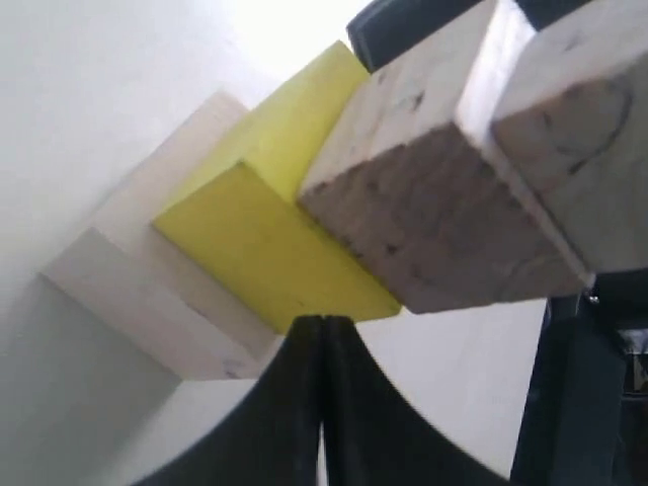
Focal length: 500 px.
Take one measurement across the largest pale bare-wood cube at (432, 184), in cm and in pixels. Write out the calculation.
Real size ≈ 6.9 cm
Opposite edges: (403, 55), (461, 307)
Apparent size = √((461 − 403)² + (307 − 55)²) = 259 px
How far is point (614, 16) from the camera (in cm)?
8.9
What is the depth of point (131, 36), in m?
0.26
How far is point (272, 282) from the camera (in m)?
0.16
